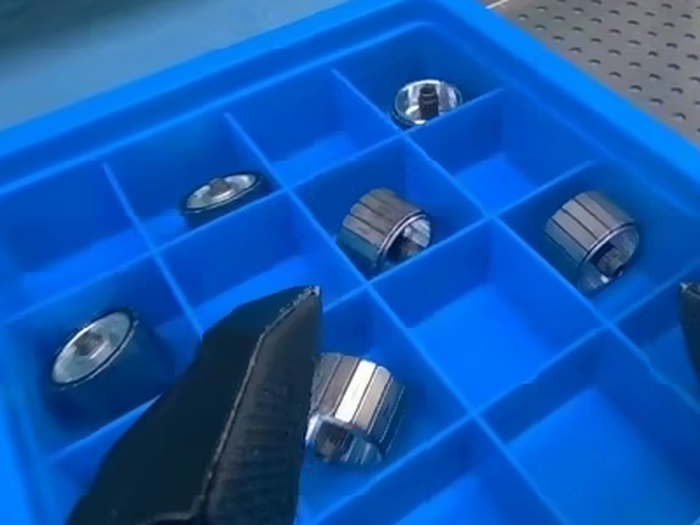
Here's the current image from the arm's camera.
(1) Guess how far the spot at [109, 206] is from the lens.
Solution: Somewhere near 10.8 inches.
(2) So which is further, the spot at [329, 274] or the spot at [536, 459]?
Solution: The spot at [329, 274], by depth.
(3) Estimate, in the real 3D scene, the distance from the spot at [365, 398] to the spot at [430, 459].
Solution: It comes to 1.1 inches.
(4) Give me the depth of the spot at [365, 398].
Solution: Close to 8.1 inches.
(5) Need to know how much deeper the spot at [430, 459] is than the spot at [686, 318].
Solution: Roughly 3.6 inches.
(6) From where this photo was taken, how far away is the spot at [425, 482]?
Solution: Roughly 7.8 inches.
